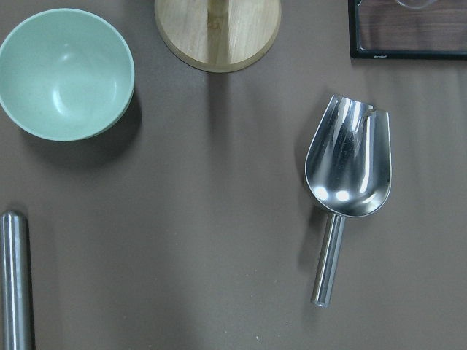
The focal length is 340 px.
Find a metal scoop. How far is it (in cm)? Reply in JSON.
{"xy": [349, 176], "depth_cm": 37.8}
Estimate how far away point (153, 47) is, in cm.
39.7
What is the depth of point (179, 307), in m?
0.376
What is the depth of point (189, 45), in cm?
39.0
